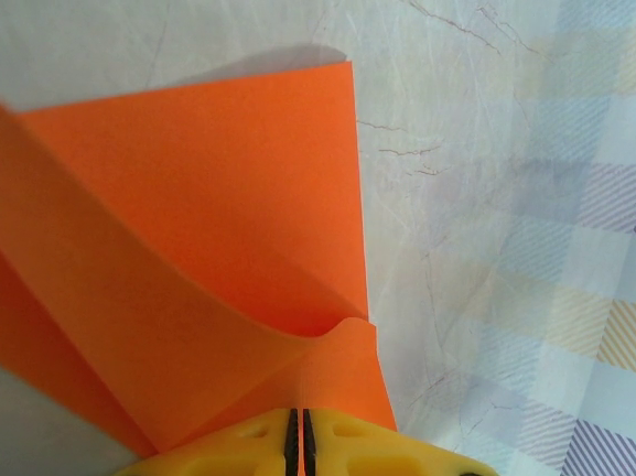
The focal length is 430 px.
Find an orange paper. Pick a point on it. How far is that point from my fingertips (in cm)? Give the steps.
Where the fingertips would meet: at (299, 429), depth ≈ 9.3 cm
Orange paper: at (168, 234), depth ≈ 6.2 cm
Forward = object depth − fingertip depth = 6.2 − 9.3 = -3.1 cm
Right of the fingertips ≈ -1.9 cm
Down from the fingertips ≈ -4.0 cm
Total distance = √(forward² + right² + down²) = √((-3.1)² + (-1.9)² + (-4.0)²) = 5.4 cm
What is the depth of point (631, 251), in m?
0.525
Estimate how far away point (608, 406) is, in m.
0.563
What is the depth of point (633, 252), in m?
0.532
